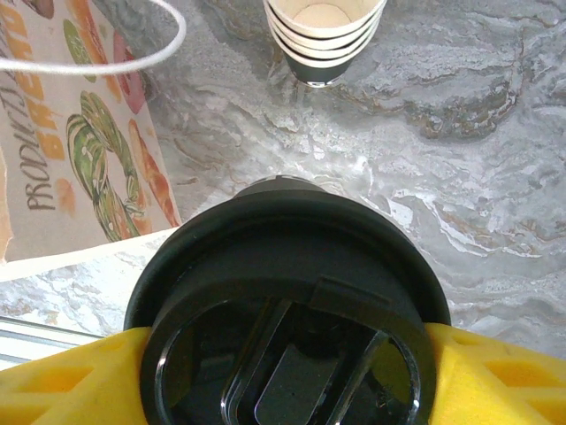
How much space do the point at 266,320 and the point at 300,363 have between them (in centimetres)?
1.4

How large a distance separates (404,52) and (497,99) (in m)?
0.109

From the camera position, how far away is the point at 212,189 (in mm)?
386

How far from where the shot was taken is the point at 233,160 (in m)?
0.383

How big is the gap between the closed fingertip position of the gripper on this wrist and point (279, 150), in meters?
0.304

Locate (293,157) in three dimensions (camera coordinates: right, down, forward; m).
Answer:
(0.010, -0.061, 0.378)

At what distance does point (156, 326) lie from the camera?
7.2 centimetres

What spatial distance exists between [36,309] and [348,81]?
44.8 centimetres

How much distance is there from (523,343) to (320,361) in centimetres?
40.5

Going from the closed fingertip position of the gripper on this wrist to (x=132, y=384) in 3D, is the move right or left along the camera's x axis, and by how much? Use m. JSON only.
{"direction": "left", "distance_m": 0.035}

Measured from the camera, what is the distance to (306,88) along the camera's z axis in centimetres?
37.3

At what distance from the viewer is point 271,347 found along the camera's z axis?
7.8 cm

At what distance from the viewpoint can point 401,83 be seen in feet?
1.201

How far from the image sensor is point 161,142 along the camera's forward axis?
387 millimetres

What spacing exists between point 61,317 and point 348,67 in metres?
0.428

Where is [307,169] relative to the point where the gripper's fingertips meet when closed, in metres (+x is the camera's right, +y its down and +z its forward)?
(0.024, -0.083, 0.285)

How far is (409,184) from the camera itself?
372 mm

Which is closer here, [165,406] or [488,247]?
[165,406]

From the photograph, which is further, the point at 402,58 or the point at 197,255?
the point at 402,58

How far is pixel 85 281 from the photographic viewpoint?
40.2 centimetres

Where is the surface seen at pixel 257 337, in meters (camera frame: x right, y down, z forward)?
(-0.006, 0.028, 0.076)

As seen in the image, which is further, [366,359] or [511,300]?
[511,300]

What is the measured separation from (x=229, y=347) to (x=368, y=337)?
3.2 cm

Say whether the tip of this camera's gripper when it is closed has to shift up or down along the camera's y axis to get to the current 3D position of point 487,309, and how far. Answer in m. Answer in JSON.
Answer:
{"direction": "down", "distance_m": 0.070}

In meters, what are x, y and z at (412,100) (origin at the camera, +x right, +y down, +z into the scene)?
(0.137, -0.120, 0.366)
